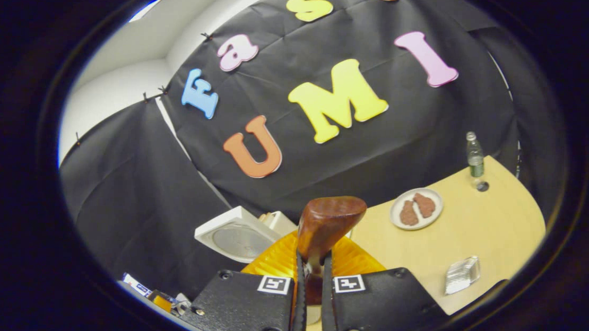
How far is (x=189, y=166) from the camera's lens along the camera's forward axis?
0.814 m

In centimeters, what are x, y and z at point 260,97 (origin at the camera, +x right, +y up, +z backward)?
(-16.9, 37.1, -75.2)

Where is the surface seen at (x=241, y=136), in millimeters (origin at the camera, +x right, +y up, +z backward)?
(-282, 173, -850)

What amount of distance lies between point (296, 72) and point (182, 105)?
785mm

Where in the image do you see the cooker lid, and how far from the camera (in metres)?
[235,239], 0.434 metres

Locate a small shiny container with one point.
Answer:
(462,275)

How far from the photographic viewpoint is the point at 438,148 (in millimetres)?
544

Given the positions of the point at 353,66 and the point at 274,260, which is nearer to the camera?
the point at 274,260

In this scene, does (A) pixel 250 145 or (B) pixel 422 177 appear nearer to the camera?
(B) pixel 422 177

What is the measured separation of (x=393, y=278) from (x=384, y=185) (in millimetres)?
745

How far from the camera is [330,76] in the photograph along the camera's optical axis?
0.620 m

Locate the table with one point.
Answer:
(479, 238)

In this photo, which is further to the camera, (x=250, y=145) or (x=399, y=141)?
(x=250, y=145)

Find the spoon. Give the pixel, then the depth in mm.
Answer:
(328,223), 74 mm

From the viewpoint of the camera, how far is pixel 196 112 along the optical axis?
2.866 ft

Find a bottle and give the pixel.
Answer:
(475, 156)

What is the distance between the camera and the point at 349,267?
0.081m

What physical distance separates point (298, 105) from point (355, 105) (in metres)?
0.252

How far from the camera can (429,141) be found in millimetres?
552

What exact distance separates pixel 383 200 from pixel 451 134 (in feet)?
1.609

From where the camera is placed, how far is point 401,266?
0.333m

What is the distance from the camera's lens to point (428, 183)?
61.6 centimetres
